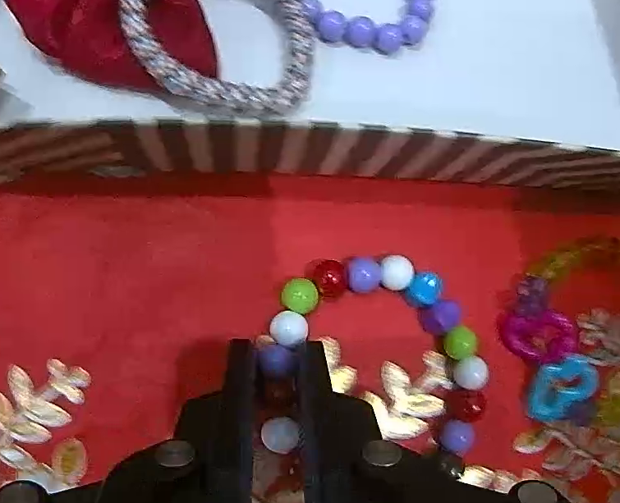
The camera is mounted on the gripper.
Find the depth of the surface at column 558, row 218. Measure in inches.
Answer: I'd estimate 6.0 inches.
Next: the surface at column 591, row 28 or the surface at column 141, row 147, which is closer to the camera?
Answer: The surface at column 141, row 147 is closer.
In the actual world, the surface at column 238, row 482 is how far from the surface at column 591, row 28 (inches)?
Answer: Roughly 8.1 inches in a straight line.
What's the straight distance from the surface at column 558, row 218 over to the surface at column 325, row 281 (inches)?
Answer: approx 3.2 inches
Depth of the surface at column 238, row 482 from the viewer (inches)?
Answer: That's 3.0 inches.
I'd like the distance from the camera to the surface at column 553, row 372. Measure in inches.
Answer: It's about 5.2 inches away.
